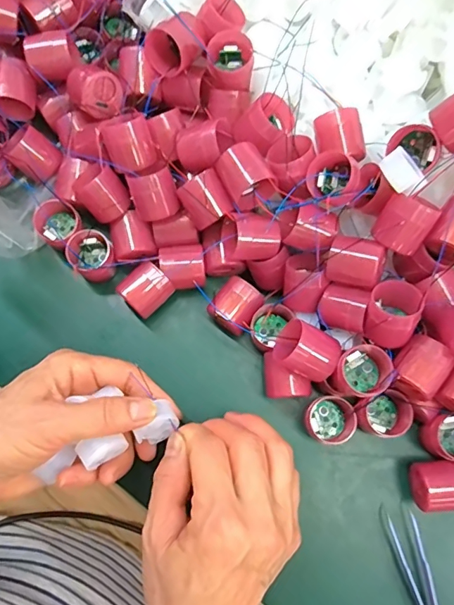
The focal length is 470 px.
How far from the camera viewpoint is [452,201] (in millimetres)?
274

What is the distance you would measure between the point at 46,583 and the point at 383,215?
1.117 ft

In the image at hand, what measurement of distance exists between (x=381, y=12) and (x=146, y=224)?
210mm

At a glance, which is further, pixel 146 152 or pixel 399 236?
pixel 146 152

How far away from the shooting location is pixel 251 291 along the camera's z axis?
0.315 meters

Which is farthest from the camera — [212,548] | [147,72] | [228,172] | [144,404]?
[147,72]

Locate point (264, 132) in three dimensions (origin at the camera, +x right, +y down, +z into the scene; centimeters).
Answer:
(2.4, -10.8, 30.1)

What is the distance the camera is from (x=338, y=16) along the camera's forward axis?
1.099ft

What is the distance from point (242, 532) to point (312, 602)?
0.389ft

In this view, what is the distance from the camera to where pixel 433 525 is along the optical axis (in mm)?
300

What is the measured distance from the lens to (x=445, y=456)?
296mm

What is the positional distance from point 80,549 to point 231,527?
0.218 metres

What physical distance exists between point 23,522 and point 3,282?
0.197 meters

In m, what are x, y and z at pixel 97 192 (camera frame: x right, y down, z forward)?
(-0.084, -0.071, 0.303)

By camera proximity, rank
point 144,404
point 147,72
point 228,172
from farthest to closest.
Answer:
point 147,72
point 228,172
point 144,404

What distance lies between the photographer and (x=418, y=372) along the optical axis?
0.887 feet

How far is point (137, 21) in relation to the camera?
0.322 m

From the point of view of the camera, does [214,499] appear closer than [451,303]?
Yes

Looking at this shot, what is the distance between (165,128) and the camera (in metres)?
0.312

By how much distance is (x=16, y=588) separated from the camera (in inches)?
12.55

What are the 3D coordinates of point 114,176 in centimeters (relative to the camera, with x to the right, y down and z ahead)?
(-7.4, -8.2, 30.9)

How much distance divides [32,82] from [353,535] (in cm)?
37.5

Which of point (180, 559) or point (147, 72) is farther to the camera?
point (147, 72)
